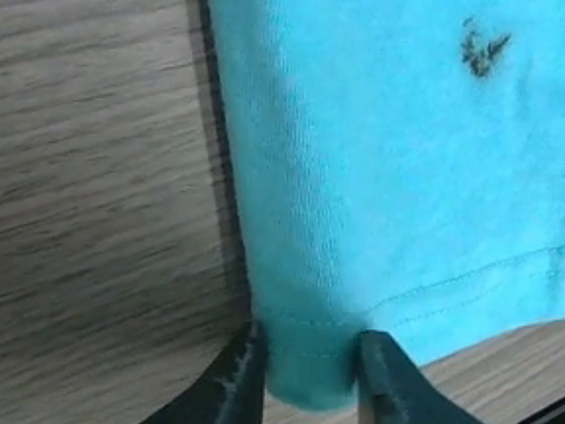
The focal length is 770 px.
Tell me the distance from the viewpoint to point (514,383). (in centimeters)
about 20 cm
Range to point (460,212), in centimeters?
about 16 cm
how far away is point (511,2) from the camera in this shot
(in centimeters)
about 16 cm
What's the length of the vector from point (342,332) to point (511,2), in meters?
about 0.08 m
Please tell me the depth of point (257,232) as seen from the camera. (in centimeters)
about 14 cm
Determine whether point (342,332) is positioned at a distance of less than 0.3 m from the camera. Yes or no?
yes
